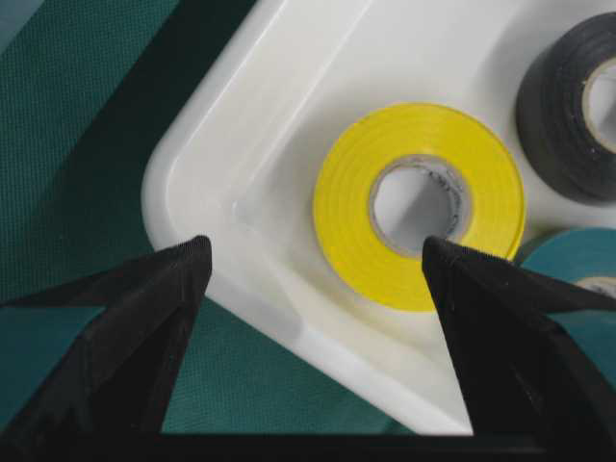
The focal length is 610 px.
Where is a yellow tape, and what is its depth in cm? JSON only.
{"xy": [397, 132], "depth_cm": 21.8}
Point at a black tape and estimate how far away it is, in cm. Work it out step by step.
Position in the image: (563, 151)
Opposite edges: (565, 35), (565, 195)
Apparent span = 195 - 35 = 160 px
Real span ≈ 5.9 cm
Distance = focal length × real span / apparent span = 610 × 5.9 / 160 = 22.5 cm
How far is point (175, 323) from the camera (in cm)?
14.4
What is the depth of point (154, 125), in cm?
23.2
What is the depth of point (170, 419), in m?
0.227
